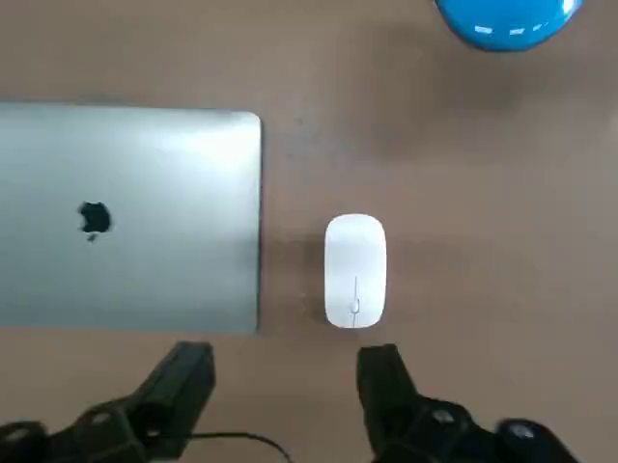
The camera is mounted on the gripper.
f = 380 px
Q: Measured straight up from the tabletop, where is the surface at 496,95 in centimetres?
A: 0.0 cm
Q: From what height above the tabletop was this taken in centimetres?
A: 36.0 cm
